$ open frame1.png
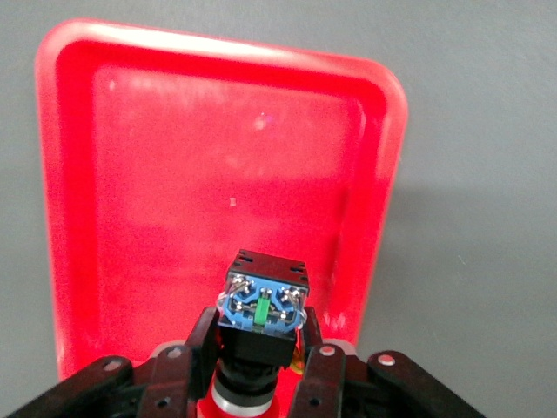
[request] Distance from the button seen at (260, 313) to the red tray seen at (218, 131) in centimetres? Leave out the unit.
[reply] 17.8
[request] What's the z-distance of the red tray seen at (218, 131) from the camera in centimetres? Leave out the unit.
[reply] 26.8
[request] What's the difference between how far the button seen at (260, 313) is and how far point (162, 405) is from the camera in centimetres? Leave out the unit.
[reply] 4.4
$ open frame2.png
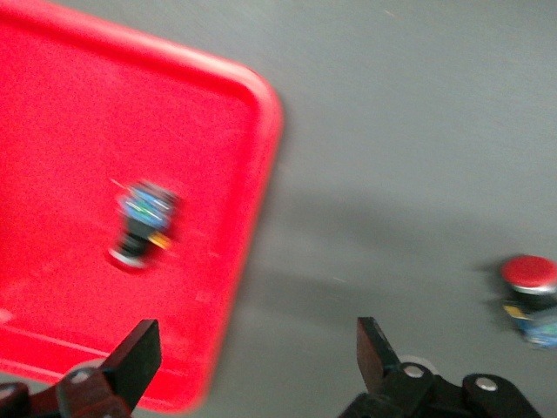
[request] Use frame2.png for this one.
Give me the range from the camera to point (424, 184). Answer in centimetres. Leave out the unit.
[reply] 28.5
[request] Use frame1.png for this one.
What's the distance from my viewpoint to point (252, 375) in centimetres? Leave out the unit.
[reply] 13.4
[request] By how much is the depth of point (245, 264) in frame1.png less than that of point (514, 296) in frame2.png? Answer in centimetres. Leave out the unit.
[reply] 15.4
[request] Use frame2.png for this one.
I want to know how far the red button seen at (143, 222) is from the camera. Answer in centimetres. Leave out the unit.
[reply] 28.3
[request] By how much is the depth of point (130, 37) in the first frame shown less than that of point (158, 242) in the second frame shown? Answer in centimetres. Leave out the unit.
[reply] 6.2
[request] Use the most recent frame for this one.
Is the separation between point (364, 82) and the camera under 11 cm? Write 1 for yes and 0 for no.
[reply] 0
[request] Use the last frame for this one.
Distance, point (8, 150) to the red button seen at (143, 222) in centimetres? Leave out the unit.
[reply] 13.4
